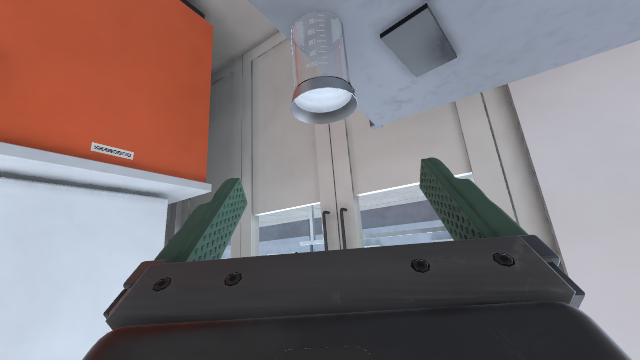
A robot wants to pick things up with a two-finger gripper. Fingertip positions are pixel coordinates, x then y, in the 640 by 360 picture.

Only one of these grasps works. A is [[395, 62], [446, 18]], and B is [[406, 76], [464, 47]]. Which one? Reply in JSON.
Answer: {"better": "A", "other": "off_balance"}

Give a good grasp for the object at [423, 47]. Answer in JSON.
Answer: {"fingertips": [[392, 61], [452, 26]]}

